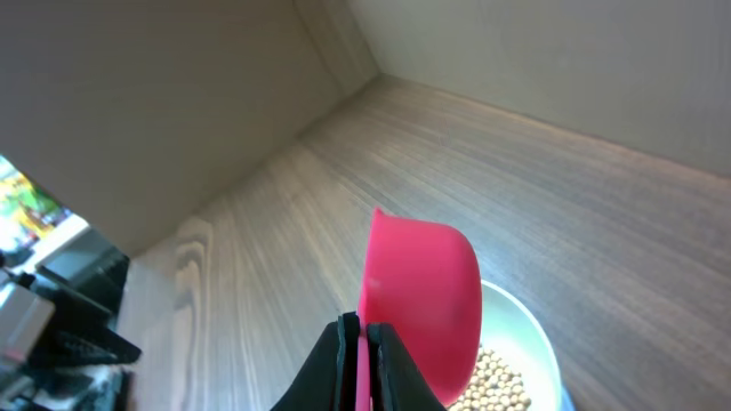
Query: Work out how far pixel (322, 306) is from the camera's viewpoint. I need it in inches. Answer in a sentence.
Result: I'd estimate 19 in.
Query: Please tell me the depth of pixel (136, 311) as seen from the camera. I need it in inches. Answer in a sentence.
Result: It's roughly 28 in from the lens.
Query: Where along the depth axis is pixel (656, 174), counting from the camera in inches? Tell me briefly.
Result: Roughly 15 in from the viewpoint.
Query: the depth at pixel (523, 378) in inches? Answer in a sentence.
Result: Pixel (523, 378) sits about 11 in away.
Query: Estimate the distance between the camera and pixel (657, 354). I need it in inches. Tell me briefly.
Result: Approximately 11 in.
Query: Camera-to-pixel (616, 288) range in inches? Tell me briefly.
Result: 13 in or so.
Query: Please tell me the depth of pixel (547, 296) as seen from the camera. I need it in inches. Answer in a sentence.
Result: Its depth is about 14 in.
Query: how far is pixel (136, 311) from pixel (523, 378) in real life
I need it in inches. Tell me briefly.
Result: Close to 29 in.
